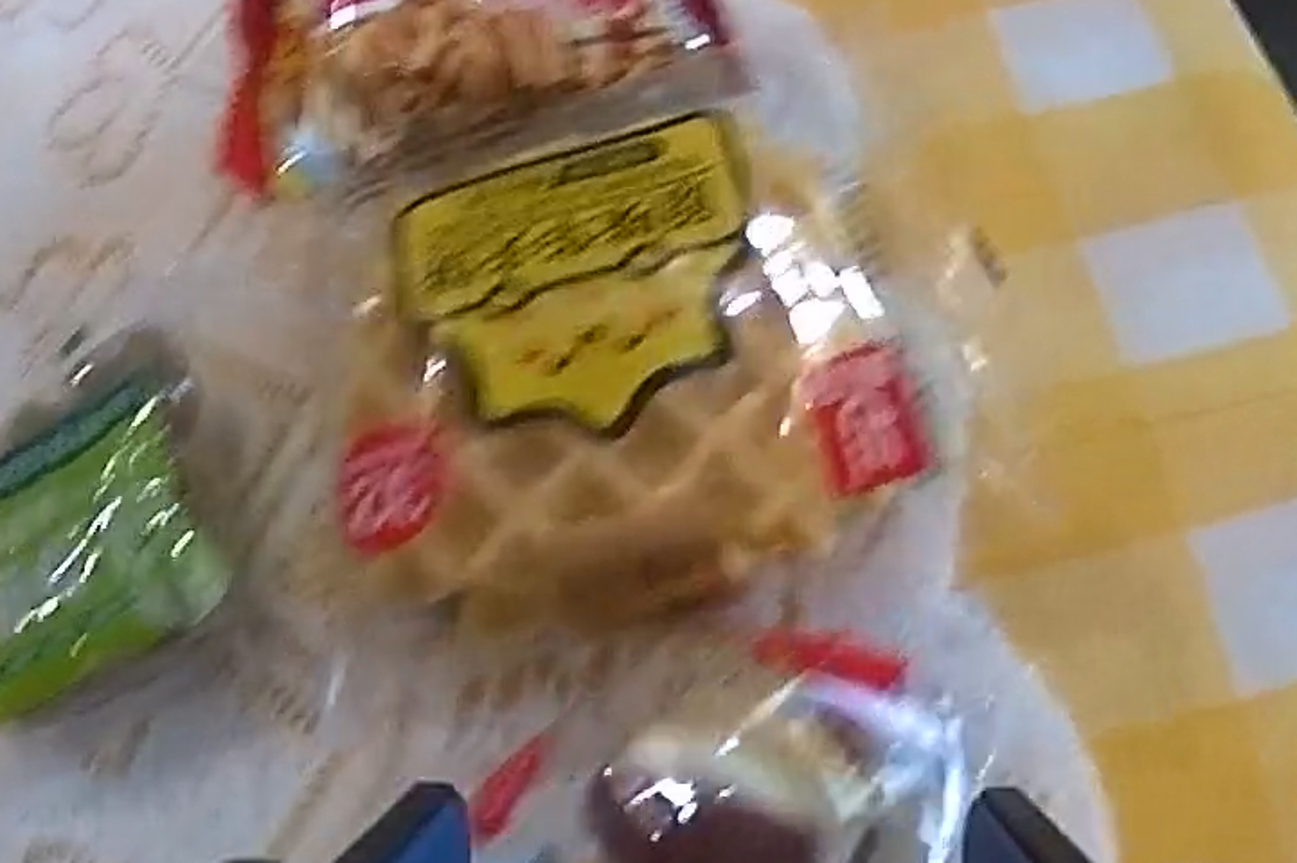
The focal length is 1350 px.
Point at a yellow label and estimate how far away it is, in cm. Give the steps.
Pixel: (565, 274)
Opposite edges: (429, 332), (740, 250)
Apparent size = sqrt((740 - 429)^2 + (332 - 250)^2) = 322 px
Actual size ≈ 4.9 cm
Distance = focal length * actual size / apparent size = 1350 * 4.9 / 322 = 20.5 cm
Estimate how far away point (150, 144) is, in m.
0.28
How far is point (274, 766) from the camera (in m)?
0.21
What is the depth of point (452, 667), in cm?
21.0
